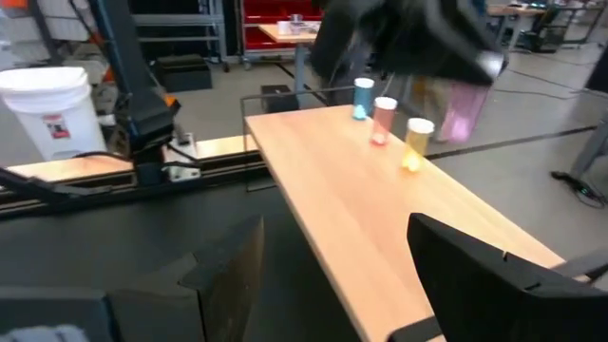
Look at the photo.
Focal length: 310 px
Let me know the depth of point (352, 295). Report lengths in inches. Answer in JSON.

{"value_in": 8.9}

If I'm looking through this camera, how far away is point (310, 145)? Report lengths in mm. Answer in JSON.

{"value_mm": 416}

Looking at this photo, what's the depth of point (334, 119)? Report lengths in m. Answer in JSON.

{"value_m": 0.495}

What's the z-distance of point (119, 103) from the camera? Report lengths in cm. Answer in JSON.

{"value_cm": 47.0}

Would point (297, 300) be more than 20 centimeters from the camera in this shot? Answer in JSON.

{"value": true}

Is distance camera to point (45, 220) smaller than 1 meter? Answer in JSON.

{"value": true}

